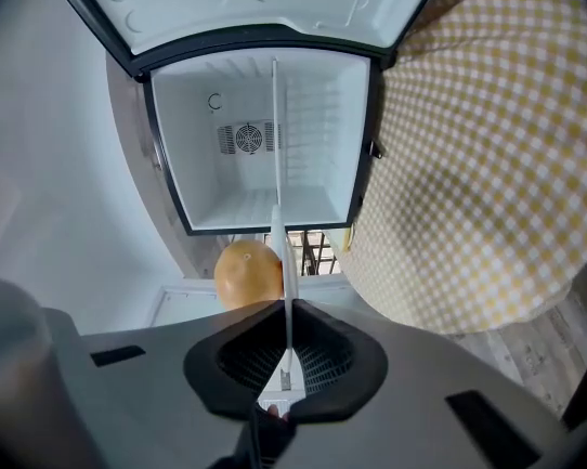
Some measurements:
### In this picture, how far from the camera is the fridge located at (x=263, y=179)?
54.9 centimeters

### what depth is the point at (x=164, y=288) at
160.9 centimeters

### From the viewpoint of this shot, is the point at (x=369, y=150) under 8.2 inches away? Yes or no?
no

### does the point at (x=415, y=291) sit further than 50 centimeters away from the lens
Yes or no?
no

